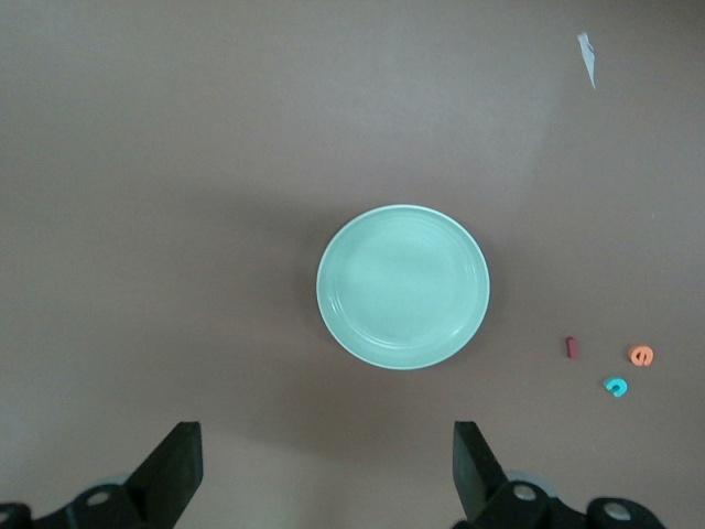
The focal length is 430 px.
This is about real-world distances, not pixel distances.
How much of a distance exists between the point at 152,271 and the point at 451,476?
479 millimetres

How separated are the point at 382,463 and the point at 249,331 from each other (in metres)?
0.257

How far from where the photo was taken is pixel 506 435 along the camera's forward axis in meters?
0.559

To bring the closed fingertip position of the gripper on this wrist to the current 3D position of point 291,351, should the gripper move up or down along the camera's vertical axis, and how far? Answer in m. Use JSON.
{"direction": "down", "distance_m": 0.042}

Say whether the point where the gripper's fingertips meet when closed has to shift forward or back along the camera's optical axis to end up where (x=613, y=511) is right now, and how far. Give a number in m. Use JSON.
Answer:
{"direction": "back", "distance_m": 0.070}

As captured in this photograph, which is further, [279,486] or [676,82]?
[279,486]

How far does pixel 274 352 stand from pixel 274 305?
6.3 cm

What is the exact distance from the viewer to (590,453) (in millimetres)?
558

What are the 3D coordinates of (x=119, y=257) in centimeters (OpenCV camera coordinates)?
(-29.5, -1.5, 53.0)

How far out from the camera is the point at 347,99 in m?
0.465

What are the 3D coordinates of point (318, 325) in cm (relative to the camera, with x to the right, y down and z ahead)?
(-4.6, 7.1, 53.6)

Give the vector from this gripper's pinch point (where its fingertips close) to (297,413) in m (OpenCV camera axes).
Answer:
(-0.067, 0.131, 0.407)

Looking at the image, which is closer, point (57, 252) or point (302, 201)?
point (302, 201)

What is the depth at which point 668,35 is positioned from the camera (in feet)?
1.410

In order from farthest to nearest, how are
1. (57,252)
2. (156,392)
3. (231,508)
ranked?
1. (231,508)
2. (156,392)
3. (57,252)

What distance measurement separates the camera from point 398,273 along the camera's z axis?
0.505m

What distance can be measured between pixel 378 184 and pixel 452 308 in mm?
170

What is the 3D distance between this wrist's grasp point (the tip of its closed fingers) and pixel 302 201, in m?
0.365

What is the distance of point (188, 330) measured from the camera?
55.0cm

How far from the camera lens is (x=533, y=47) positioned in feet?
1.445

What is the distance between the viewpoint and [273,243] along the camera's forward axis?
512 millimetres

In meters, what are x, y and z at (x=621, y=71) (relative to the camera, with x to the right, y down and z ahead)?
(0.277, -0.206, 0.440)

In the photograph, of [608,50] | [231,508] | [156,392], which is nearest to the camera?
[608,50]

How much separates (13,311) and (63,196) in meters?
0.179

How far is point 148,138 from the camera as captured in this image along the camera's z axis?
1.607 ft

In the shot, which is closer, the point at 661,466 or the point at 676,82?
the point at 676,82

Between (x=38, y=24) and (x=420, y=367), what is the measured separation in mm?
577
